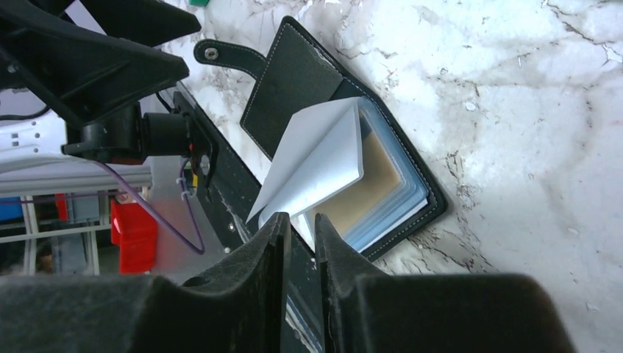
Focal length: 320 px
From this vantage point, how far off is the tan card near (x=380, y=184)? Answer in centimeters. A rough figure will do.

I'd estimate 17cm.

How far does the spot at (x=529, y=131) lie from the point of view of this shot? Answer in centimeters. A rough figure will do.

About 13cm from the camera.

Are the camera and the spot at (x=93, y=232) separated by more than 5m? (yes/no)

no

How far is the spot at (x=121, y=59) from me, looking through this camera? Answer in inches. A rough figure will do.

8in, roughly.

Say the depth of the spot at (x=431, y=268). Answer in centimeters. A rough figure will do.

About 17cm from the camera.

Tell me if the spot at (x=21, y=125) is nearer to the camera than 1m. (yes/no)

yes

